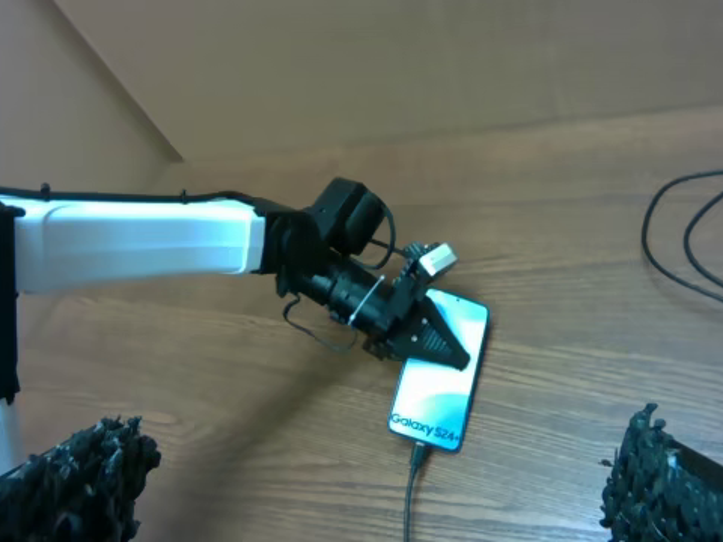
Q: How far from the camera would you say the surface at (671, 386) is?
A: 43.2 cm
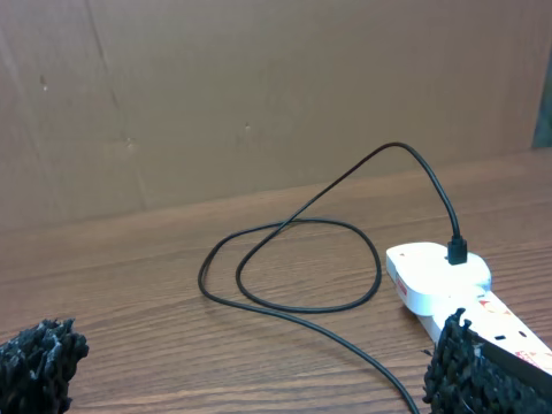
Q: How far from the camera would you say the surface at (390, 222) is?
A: 49.7 cm
